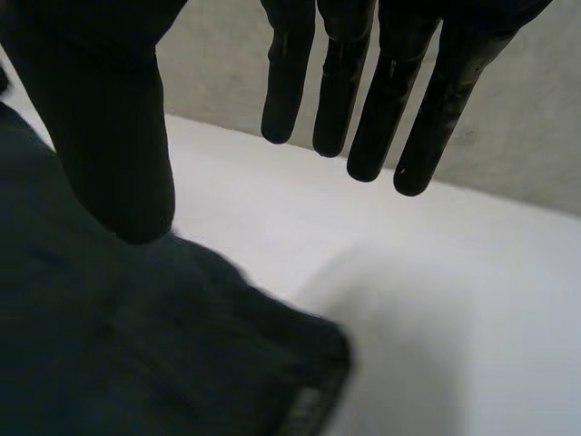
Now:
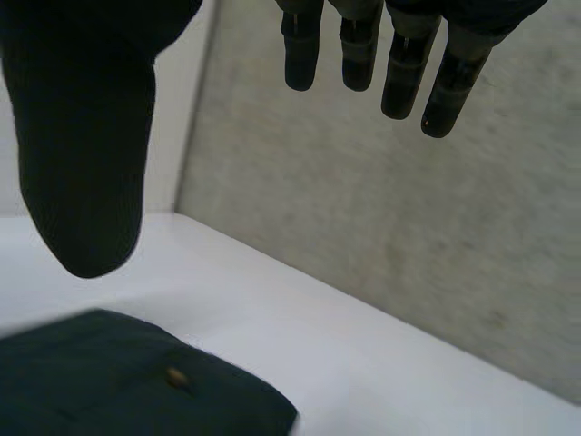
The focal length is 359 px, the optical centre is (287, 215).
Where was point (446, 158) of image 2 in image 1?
out of view
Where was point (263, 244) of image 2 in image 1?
[214, 116]
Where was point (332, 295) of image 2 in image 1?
[290, 150]
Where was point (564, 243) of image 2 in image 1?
[540, 26]
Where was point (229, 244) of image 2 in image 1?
[176, 122]
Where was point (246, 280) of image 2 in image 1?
[191, 147]
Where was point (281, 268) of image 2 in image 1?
[235, 135]
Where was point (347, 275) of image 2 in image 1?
[304, 128]
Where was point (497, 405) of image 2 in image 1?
[465, 219]
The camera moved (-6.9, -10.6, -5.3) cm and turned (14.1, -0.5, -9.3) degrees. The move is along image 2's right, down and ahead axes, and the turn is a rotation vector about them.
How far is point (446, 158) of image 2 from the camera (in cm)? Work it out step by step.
Match in image 1: out of view, so can't triangulate
Depth by eye ≈ 59.7 cm
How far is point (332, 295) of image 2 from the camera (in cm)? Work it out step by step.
Match in image 1: (290, 150)
Lens distortion: small
Without the rotation = (290, 150) rotated by (-14.1, 0.5, 9.3) degrees = (296, 240)
Disparity in y = 240 - 295 = -55 px
Pixels from centre = 240 - 215 = 25 px
Depth = (focal length × move down - pixels from centre × move ahead) / disparity = (359 × (-10.6) - 25 × (-5.3)) / (-55) = (-3805.4 - (-132.5)) / (-55) = -3672.9 / (-55) = 66.8 cm
